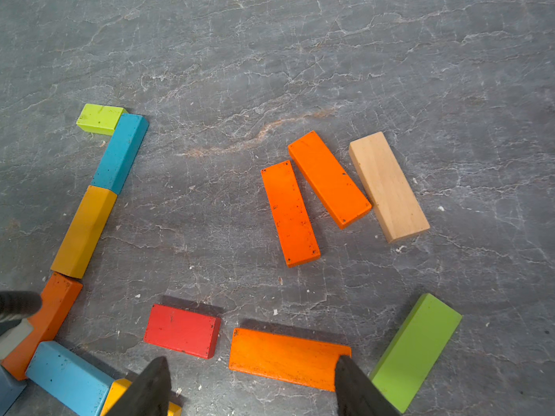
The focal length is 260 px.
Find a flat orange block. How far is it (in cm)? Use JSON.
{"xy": [286, 364], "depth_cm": 19.7}
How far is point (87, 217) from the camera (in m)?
0.28
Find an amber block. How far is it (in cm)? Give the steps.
Pixel: (84, 232)
Opposite edges: (70, 226), (99, 238)
Size in pixels = √((99 - 70)² + (238 - 226)²) = 31 px
Actual size ≈ 3.2 cm
Depth = focal length · actual size / size in pixels = 260 · 3.2 / 31 = 26.8 cm
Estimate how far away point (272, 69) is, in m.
0.31
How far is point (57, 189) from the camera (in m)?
0.32
